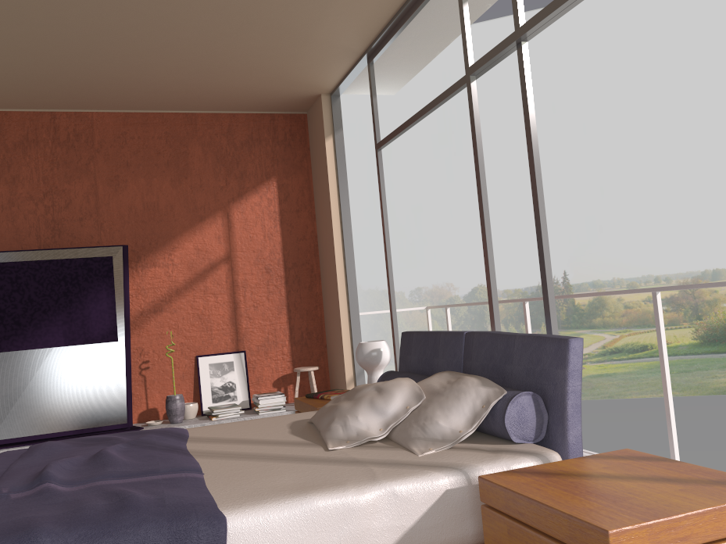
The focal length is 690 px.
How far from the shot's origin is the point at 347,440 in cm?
279

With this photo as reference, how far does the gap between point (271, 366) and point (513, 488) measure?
4.97 meters

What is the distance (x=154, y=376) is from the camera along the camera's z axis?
6.39m

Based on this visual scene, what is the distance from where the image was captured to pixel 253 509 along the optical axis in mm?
2034

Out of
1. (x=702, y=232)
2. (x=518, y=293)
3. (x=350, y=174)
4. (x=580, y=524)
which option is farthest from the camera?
(x=350, y=174)

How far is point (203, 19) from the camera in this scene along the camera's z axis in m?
4.70

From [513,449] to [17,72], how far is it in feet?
15.9

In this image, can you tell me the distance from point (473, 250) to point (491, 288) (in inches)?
766

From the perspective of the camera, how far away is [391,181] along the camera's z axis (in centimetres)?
2418

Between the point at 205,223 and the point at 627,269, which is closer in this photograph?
the point at 205,223

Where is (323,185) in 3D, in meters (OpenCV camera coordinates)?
(-0.37, -0.83, 6.62)

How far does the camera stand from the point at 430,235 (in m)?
23.6

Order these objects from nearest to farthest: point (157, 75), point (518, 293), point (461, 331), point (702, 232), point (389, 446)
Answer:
point (389, 446)
point (461, 331)
point (157, 75)
point (702, 232)
point (518, 293)

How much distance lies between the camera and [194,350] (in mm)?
6523

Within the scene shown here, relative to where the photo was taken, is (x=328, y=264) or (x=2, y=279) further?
(x=328, y=264)

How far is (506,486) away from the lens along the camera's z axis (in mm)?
1980

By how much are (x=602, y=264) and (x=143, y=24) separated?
19156 millimetres

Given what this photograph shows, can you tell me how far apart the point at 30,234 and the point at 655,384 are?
19.3 m

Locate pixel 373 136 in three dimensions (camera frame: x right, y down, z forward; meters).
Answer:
(0.36, -4.80, 24.47)

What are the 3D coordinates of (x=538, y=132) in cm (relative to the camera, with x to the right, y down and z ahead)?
(569, -453, 2236)

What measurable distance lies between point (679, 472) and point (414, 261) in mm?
21905

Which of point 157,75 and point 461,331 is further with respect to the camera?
point 157,75

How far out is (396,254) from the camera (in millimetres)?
24058
